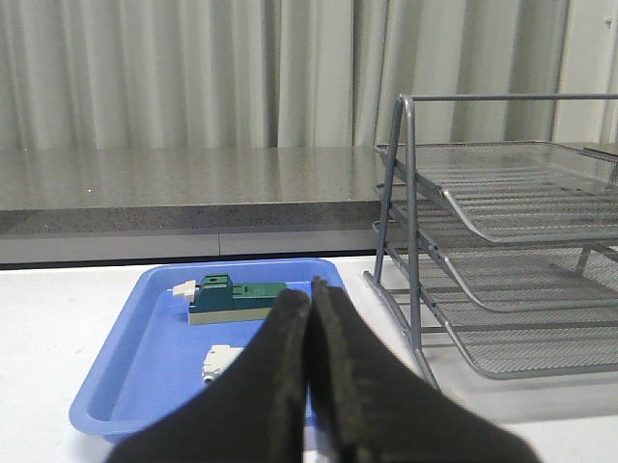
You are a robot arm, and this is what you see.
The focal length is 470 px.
Query: From the point at <140, 251>, how far is the point at <567, 363>?
(1) 0.360 meters
(2) 0.595 meters
Result: 2
Query: Measure the point at <314, 90> to the point at <549, 130>, straight line.
(1) 0.371 meters
(2) 0.822 meters
(3) 0.552 meters
(4) 0.249 meters
Result: 2
Query: From where this photo was taken, how far away is the point at <549, 130>?
(1) 3.291 meters
(2) 13.692 meters
(3) 1.614 meters
(4) 6.713 meters
Result: 3
Query: I'd like to know the distance between the point at <547, 347> and the point at <178, 146>.
(1) 0.624 meters
(2) 1.201 meters
Result: 2
Query: farther from camera: the point at <178, 146> than the point at <547, 347>?
(1) Yes
(2) No
Result: 1
